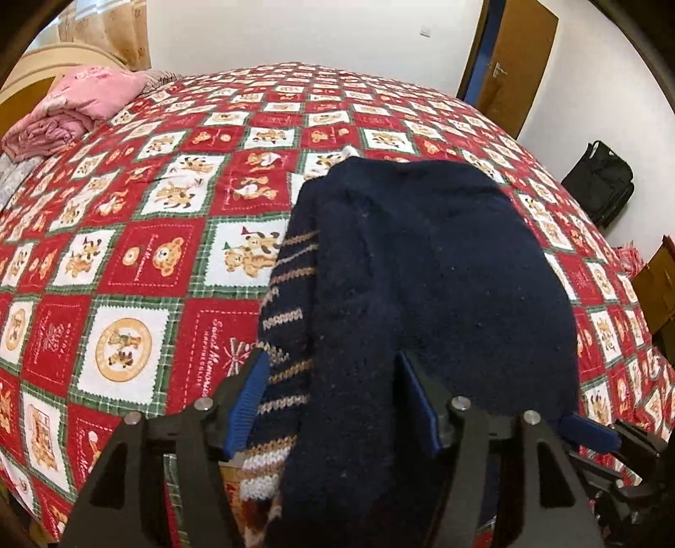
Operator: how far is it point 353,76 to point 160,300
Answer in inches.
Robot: Around 45.5 inches, point to point.
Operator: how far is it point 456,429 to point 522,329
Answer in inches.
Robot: Around 3.4 inches, point to point.
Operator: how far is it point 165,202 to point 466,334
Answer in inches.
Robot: Around 12.0 inches, point to point.
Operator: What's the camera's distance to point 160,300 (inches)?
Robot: Close to 6.8 inches.
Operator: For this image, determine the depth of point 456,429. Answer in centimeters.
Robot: It's about 6.3 centimeters away.
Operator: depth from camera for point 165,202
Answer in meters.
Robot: Roughly 0.236 meters.
